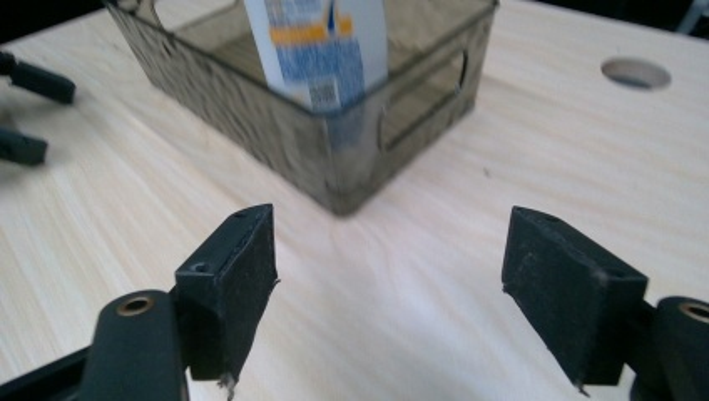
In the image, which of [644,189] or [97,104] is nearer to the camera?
[644,189]

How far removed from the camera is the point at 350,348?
17.2 centimetres

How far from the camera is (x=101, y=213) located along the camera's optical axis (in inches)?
9.48

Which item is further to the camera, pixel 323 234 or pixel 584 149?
pixel 584 149

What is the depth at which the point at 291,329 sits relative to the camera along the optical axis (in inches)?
7.06

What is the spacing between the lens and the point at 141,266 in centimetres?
21.1

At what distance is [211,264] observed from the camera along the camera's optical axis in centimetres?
6.8

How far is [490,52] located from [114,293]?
344 millimetres

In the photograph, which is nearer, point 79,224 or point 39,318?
point 39,318

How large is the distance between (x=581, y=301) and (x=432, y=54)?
154mm

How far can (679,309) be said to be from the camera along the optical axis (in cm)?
6.1

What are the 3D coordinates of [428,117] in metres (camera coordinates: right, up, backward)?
(0.047, 0.052, -0.227)

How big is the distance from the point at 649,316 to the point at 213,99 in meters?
0.246

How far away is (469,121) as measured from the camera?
0.270 m

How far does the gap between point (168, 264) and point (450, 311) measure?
0.159 m

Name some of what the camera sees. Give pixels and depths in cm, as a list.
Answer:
- bin (253, 109): 20.4 cm

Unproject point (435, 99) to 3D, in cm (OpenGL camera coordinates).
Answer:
(5.6, 6.9, -24.8)

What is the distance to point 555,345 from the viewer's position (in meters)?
0.077
